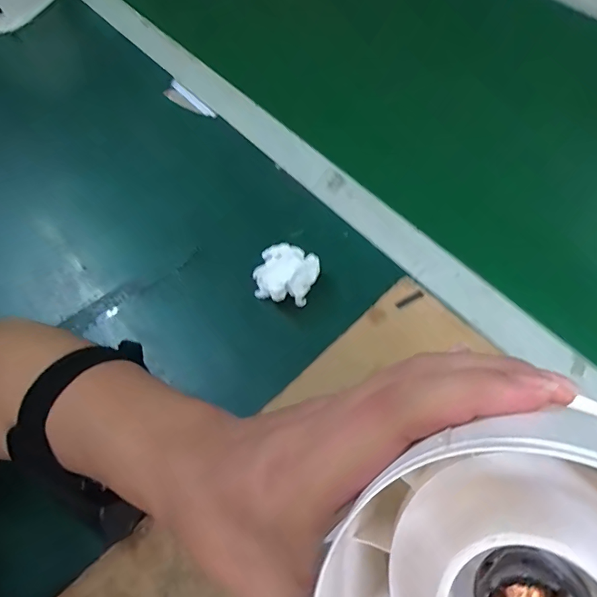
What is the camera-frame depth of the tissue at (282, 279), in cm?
37.3
